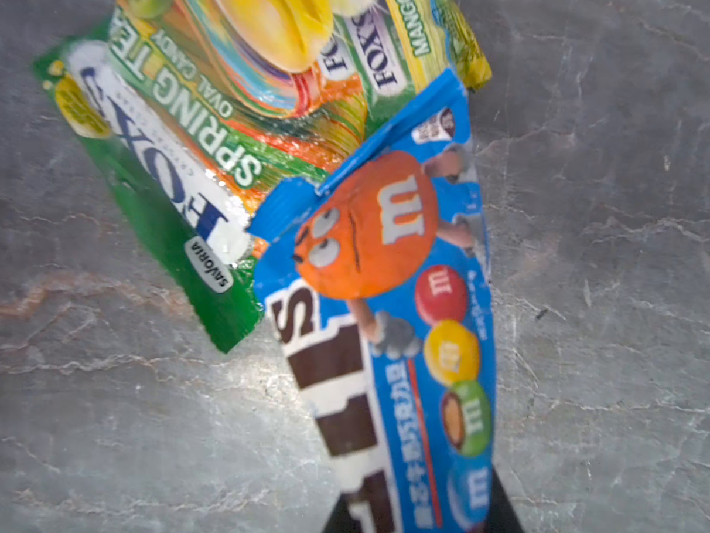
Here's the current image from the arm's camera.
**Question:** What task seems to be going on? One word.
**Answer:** Grasping

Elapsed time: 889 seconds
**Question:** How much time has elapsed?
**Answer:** 889 seconds

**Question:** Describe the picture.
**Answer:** A blue M&M's packet is held at the bottom of the view above a grey marbled surface, with green and orange Fox's candy packaging lying behind it.

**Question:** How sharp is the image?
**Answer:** The image is somewhat soft and blurry, especially toward the bottom.

**Question:** Which is closest to the camera between the point at (x=331, y=383) and the worktop at (x=704, y=258)?
**Answer:** the point at (x=331, y=383)

**Question:** Which object lies further away from the lens, the point at (x=566, y=10) or the point at (x=7, y=81)?
**Answer:** the point at (x=7, y=81)

**Question:** What's the camera's distance to the point at (x=227, y=315)? In metres, please.
**Answer:** 0.169 meters

